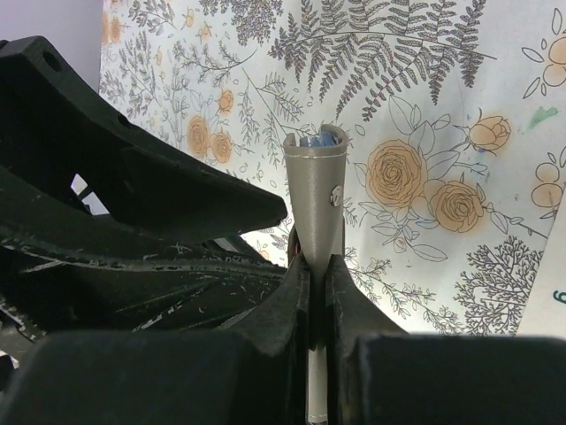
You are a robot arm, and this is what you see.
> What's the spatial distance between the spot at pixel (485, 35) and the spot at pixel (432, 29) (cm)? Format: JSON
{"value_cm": 2.8}
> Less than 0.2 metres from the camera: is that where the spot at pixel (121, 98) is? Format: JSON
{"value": false}
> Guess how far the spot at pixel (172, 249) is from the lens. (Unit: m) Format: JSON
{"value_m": 0.131}
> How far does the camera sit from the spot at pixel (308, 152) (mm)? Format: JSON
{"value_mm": 115}
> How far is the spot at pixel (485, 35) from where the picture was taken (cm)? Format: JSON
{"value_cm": 17.1}
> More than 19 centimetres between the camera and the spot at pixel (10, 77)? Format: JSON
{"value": false}
